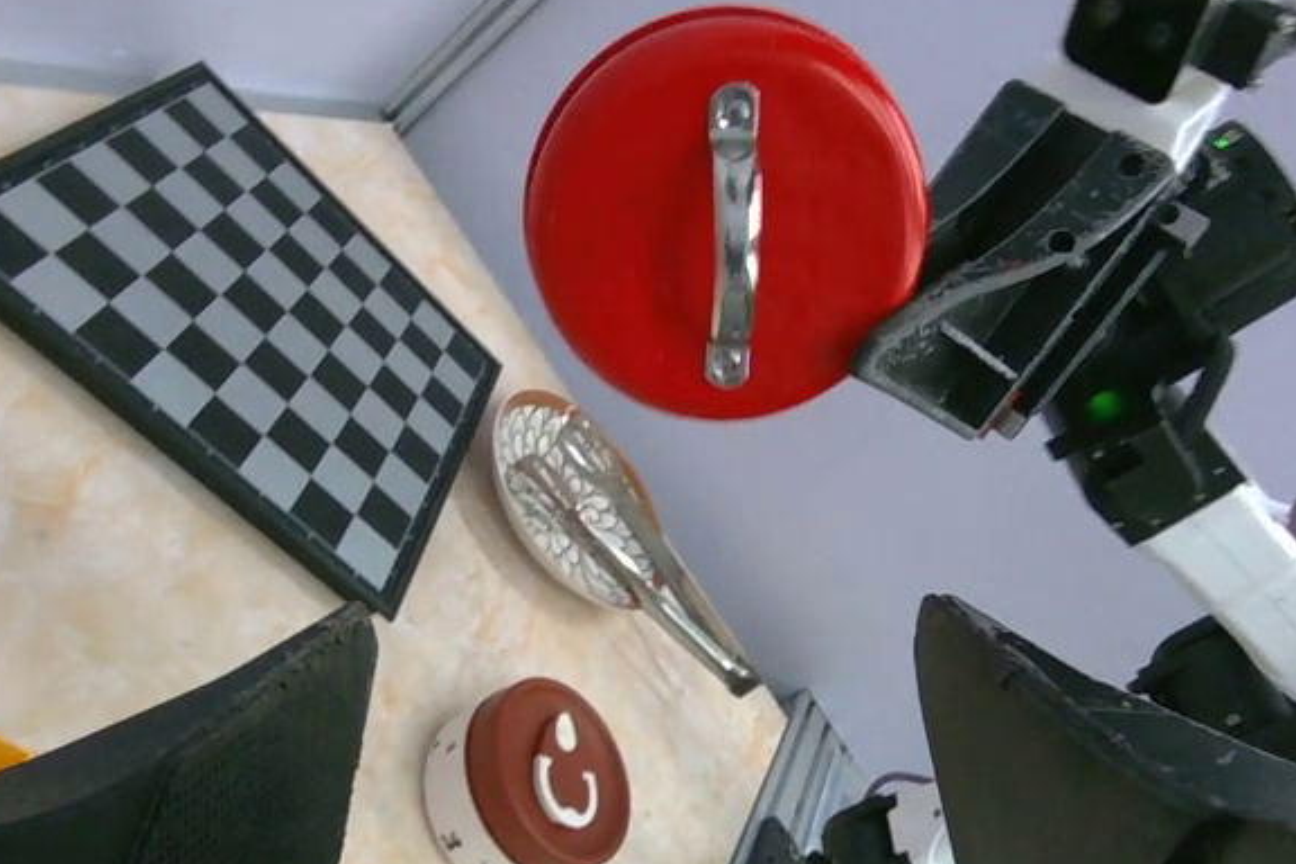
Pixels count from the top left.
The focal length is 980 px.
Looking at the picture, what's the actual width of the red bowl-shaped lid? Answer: 10.0cm
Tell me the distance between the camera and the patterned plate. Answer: 73.9cm.
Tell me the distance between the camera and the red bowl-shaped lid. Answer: It's roughly 23.8cm from the lens.
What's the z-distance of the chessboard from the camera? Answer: Roughly 57.3cm from the viewpoint.
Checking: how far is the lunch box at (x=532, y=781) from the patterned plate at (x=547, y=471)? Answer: About 26.8cm.
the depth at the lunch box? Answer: The camera is 53.7cm from the lunch box.
